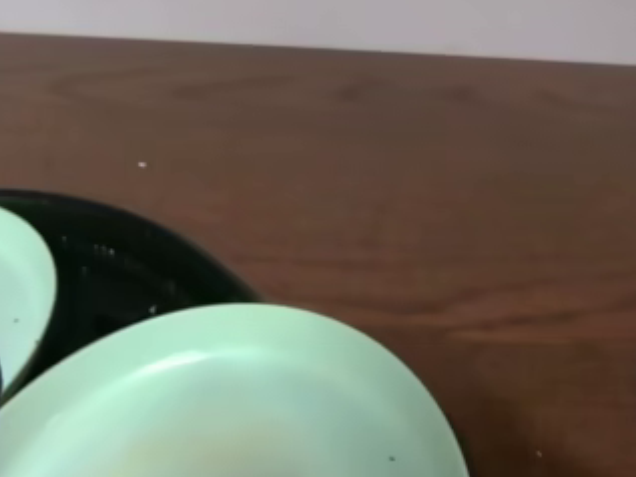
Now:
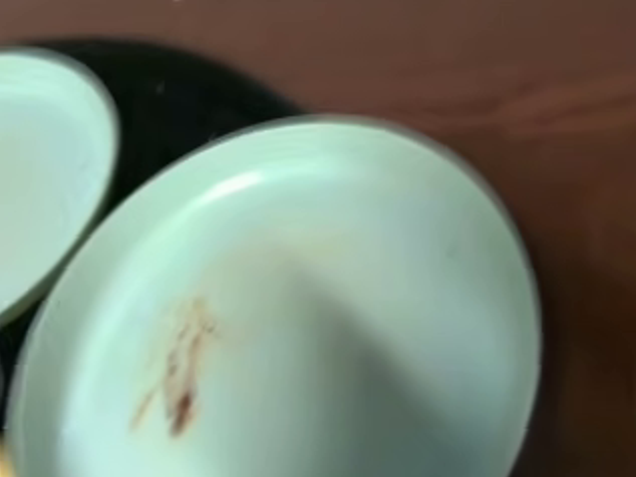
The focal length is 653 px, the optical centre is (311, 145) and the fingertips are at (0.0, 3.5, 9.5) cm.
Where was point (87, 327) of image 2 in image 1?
out of view
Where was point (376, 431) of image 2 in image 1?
out of view
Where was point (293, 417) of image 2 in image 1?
out of view
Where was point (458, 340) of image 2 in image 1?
out of view
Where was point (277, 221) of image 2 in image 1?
[207, 407]
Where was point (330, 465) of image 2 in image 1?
out of view
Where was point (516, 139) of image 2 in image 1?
[456, 342]
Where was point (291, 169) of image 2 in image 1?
[230, 353]
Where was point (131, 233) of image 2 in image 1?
[51, 404]
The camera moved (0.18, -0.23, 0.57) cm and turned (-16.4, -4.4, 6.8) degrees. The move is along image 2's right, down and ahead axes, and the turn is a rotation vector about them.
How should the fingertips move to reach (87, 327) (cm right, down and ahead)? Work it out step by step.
In image 1: out of view, so can't triangulate
Depth by eye ≈ 25.3 cm
Right of the camera = (x - centre x) * depth / focal length = (87 - 311) * 25.3 / 653 = -8.7 cm
Down from the camera = (y - centre y) * depth / focal length = (327 - 145) * 25.3 / 653 = 7.1 cm
From the fingertips = (right, down, depth) - fingertips = (-8.7, 7.1, 25.3) - (0.0, 3.5, 9.5) = (-8.7, 3.6, 15.8) cm
Would the fingertips close on that exact spot? no
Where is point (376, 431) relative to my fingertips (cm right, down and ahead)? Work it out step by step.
In image 1: out of view, so can't triangulate
Depth by eye ≈ 21.2 cm
Right of the camera = (x - centre x) * depth / focal length = (376 - 311) * 21.2 / 653 = 2.1 cm
Down from the camera = (y - centre y) * depth / focal length = (431 - 145) * 21.2 / 653 = 9.3 cm
From the fingertips = (right, down, depth) - fingertips = (2.1, 9.3, 21.2) - (0.0, 3.5, 9.5) = (2.1, 5.8, 11.7) cm
Would the fingertips close on that exact spot? no
